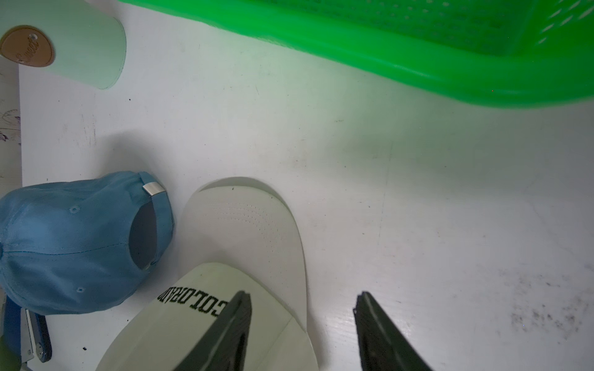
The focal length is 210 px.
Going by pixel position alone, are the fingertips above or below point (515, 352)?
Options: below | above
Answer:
above
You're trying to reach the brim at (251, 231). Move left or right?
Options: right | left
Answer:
left
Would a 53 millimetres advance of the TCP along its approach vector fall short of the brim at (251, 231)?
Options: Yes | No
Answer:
Yes
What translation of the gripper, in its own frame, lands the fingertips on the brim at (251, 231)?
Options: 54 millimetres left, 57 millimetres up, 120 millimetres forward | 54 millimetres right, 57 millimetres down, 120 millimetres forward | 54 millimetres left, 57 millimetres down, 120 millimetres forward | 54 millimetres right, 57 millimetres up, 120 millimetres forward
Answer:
54 millimetres left, 57 millimetres down, 120 millimetres forward
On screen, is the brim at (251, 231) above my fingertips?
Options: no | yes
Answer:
yes
